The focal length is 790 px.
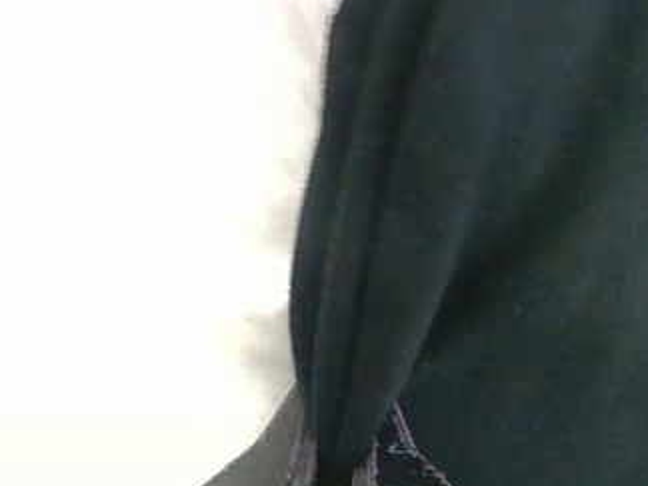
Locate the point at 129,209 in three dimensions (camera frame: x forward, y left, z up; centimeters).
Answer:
(15.9, 3.8, 0.6)

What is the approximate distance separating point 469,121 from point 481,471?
81 millimetres

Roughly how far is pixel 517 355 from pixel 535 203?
0.03 metres

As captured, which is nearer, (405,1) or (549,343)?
(405,1)

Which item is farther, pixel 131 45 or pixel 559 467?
pixel 559 467

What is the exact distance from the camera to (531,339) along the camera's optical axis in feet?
0.55

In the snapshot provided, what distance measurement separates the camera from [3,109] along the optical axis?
5.97 inches

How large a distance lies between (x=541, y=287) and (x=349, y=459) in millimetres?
79

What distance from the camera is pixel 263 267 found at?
0.539 ft

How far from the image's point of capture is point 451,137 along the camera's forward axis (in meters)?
0.15

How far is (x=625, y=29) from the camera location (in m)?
0.15

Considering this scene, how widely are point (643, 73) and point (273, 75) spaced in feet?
0.24

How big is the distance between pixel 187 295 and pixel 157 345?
0.043ft

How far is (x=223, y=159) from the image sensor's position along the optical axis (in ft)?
0.52

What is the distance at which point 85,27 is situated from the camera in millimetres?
149

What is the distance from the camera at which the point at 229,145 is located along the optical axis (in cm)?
15.7

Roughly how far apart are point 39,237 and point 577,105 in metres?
0.11

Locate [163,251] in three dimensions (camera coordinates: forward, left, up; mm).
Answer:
(162, 32, -2)

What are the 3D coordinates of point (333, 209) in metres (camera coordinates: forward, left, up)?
(0.158, -0.002, 0.007)

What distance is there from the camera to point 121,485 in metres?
0.18
